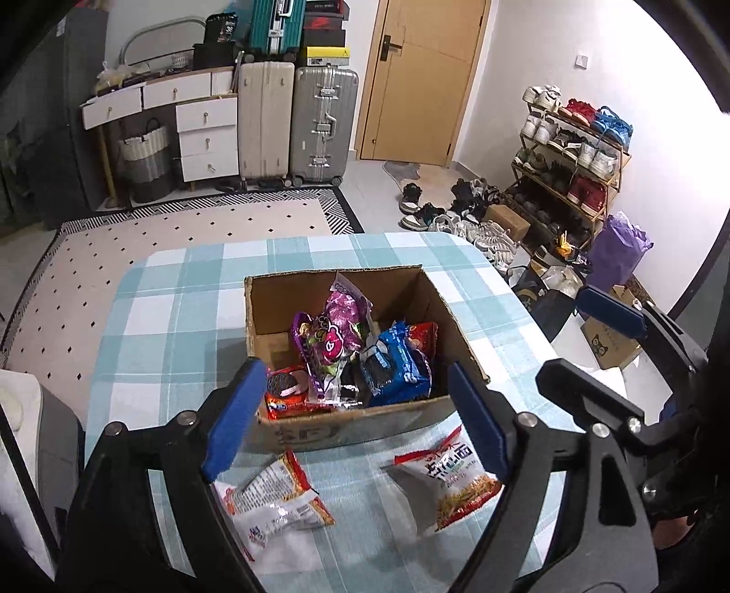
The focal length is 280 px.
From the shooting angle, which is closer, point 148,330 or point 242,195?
point 148,330

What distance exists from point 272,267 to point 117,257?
1.387m

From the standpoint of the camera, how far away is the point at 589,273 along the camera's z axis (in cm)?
121.7

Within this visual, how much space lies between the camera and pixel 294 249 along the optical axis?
57.4 centimetres

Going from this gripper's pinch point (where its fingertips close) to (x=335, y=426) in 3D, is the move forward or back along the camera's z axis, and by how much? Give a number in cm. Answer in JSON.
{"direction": "forward", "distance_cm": 11.3}

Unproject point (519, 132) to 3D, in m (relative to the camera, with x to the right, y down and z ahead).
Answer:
(1.634, -1.591, 2.159)

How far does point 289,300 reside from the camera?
356 mm

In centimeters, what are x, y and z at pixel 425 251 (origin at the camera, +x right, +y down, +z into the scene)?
(16.2, -9.2, 64.9)

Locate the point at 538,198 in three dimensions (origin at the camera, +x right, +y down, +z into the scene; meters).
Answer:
(1.536, -0.772, 1.932)

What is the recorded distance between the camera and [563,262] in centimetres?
126.3

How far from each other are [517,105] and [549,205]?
1.212 m

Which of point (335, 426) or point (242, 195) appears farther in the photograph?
point (242, 195)

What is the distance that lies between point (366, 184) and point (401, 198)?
12.76 inches

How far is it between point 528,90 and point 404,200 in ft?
4.984

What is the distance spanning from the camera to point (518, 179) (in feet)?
6.985

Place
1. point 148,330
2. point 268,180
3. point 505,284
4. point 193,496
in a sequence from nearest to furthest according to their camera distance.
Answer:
point 193,496
point 148,330
point 505,284
point 268,180

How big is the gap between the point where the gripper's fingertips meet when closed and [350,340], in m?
0.180

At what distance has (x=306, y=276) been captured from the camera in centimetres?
33.4

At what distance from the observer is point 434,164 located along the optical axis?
3131mm

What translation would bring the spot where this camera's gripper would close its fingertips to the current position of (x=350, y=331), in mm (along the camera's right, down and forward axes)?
(-7, 12, 178)

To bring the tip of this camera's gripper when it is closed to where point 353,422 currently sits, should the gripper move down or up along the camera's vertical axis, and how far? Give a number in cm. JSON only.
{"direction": "down", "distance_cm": 9.0}

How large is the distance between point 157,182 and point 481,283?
83.52 inches

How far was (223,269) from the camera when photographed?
0.500 m

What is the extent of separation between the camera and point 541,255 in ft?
5.756

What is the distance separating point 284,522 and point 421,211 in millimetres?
1919

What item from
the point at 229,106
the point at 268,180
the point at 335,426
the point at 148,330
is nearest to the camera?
the point at 335,426

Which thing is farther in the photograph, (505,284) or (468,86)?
(468,86)
